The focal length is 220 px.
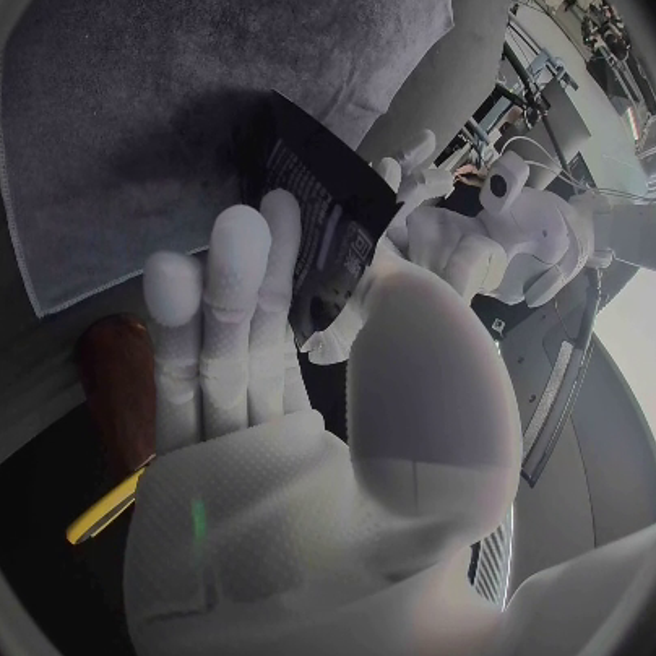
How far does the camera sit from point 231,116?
4.07 inches

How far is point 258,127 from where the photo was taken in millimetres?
121

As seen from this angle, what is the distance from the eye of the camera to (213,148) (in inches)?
4.42

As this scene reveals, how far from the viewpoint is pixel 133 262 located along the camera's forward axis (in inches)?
4.73

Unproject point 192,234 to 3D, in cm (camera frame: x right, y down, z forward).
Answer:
(-11.3, -6.2, 15.3)

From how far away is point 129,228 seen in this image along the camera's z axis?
0.100 m

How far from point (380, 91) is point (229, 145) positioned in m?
0.167

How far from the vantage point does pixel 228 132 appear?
0.111 metres

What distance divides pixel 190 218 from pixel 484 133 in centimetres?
134.7

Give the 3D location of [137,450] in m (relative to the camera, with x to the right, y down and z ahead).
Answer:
(-0.142, 0.077, 0.115)

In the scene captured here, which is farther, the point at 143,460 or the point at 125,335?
the point at 125,335

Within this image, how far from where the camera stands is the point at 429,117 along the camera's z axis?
28.6cm

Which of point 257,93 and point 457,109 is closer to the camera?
point 257,93

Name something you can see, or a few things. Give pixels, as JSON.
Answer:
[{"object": "mat", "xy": [208, 69]}, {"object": "dark packet", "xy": [322, 221]}]

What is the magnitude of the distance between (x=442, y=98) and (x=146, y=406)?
508 mm

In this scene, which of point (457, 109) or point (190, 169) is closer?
point (190, 169)

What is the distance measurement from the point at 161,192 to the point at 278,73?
0.326 feet

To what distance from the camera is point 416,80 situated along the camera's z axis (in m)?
0.188
